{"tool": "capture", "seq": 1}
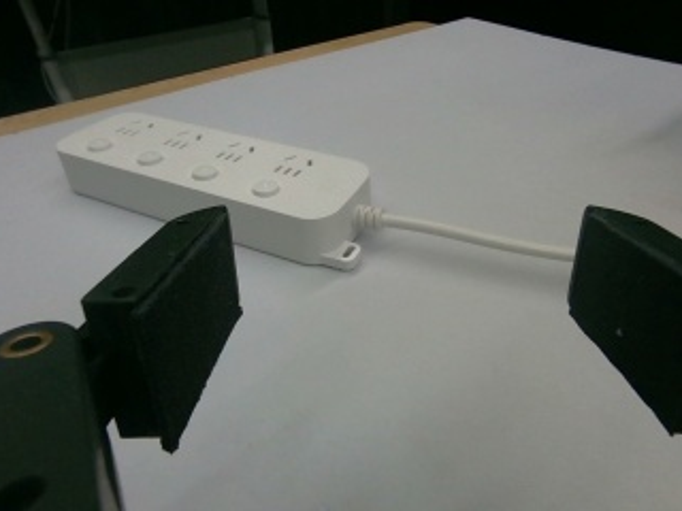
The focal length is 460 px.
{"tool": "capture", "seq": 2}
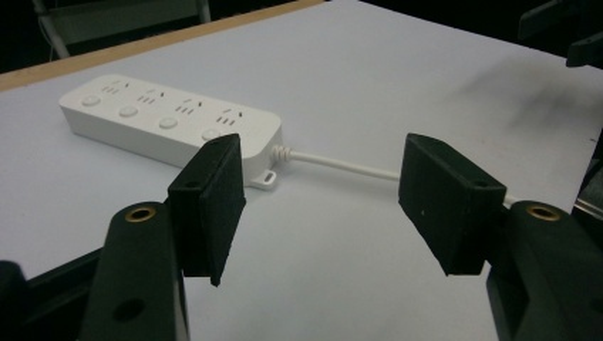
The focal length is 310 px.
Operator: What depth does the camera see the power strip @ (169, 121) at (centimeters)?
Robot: about 26.2 cm
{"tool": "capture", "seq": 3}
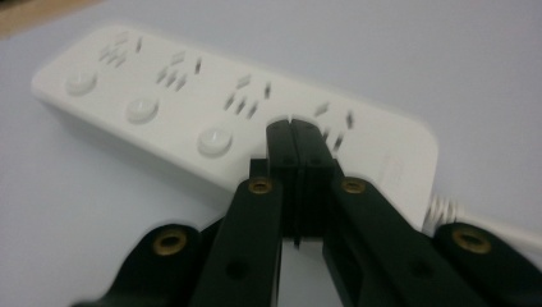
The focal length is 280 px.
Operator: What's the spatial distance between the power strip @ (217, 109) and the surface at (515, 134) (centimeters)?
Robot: about 16.7 cm
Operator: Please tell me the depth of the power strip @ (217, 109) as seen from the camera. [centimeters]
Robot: about 13.5 cm
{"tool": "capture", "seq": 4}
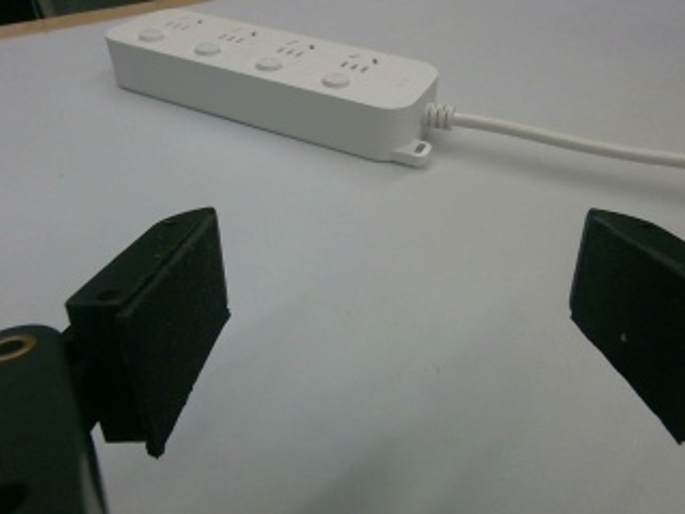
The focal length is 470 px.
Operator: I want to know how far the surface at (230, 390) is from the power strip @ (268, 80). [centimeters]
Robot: about 17.0 cm
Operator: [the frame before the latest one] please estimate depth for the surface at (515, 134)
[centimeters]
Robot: about 15.7 cm
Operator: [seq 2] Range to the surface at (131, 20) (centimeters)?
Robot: about 156.1 cm
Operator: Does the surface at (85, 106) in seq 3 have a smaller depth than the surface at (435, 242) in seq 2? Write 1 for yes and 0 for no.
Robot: 0
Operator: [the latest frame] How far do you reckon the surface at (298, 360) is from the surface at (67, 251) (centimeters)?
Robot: about 11.4 cm
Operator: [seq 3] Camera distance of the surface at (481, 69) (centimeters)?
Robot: about 18.7 cm
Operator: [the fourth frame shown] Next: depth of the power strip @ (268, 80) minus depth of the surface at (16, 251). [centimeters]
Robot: about 5.1 cm
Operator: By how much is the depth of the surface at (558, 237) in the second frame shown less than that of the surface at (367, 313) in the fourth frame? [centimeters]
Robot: 11.1 cm
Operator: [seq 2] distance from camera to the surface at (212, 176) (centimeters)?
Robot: about 8.4 cm
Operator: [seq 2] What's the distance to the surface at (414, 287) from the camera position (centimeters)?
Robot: about 19.7 cm
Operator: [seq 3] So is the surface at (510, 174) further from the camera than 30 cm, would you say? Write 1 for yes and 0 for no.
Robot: 0
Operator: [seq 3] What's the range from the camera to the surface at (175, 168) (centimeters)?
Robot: about 12.5 cm
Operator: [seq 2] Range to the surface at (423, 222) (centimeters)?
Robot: about 9.8 cm
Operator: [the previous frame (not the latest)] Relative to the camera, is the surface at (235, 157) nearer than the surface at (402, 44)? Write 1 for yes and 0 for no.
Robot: 1
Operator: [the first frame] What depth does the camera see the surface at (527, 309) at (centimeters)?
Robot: about 22.6 cm
